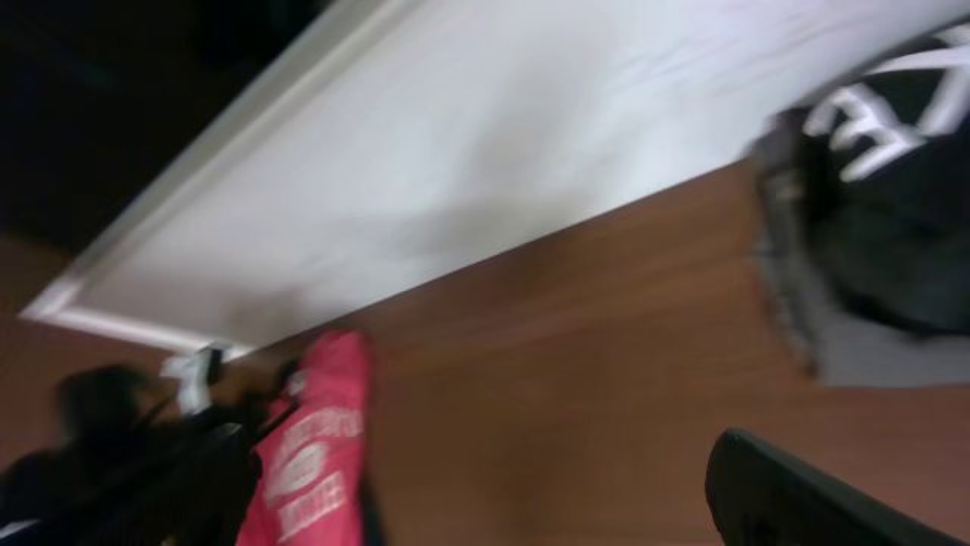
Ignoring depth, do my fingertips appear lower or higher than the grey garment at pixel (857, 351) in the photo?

Lower

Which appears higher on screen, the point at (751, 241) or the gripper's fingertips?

The point at (751, 241)

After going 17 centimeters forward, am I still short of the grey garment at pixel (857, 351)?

Yes

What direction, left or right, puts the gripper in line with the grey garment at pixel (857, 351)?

Right

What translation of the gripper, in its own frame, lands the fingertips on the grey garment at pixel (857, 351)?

Right by 30.8 centimeters, down by 15.4 centimeters, forward by 26.8 centimeters

